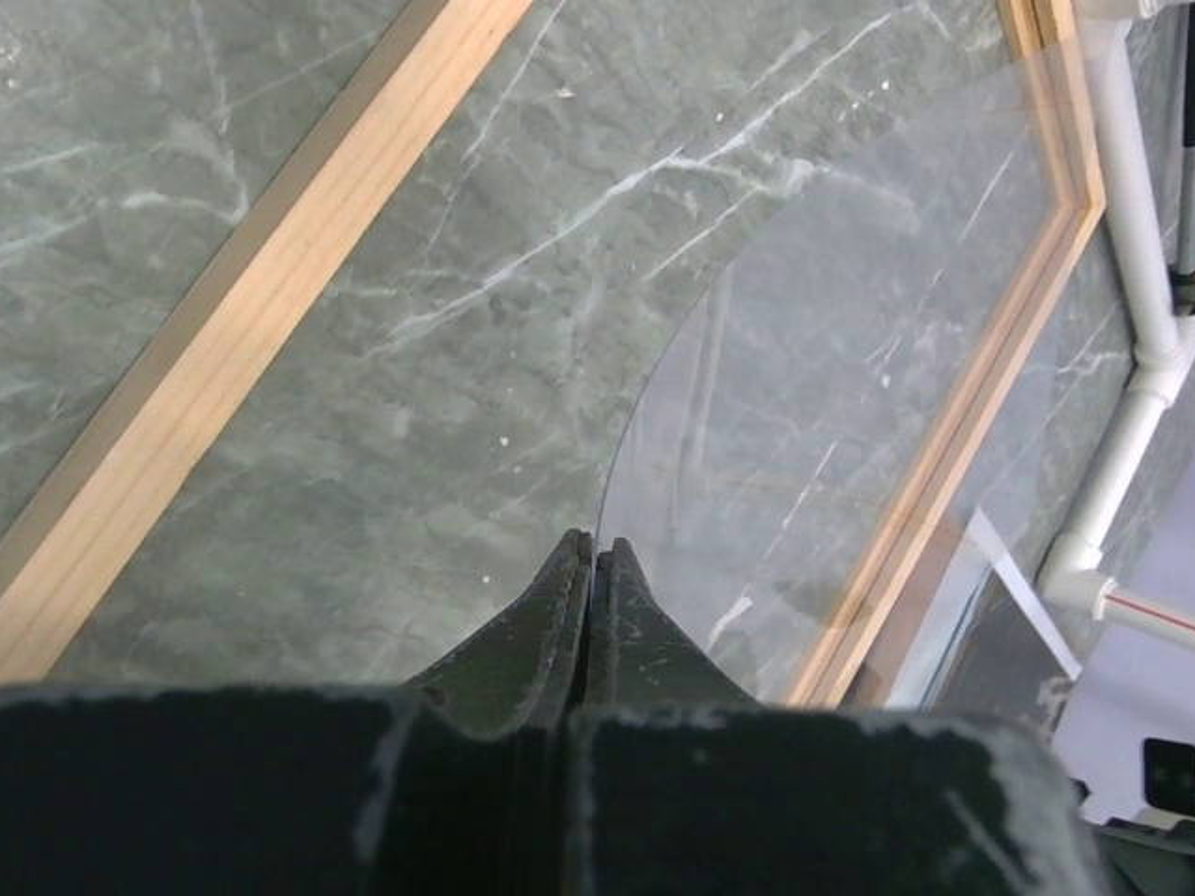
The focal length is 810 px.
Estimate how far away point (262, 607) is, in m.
0.204
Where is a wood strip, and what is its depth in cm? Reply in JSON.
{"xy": [12, 620], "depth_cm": 15.2}
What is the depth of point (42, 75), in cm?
14.6
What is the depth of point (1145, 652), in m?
0.827
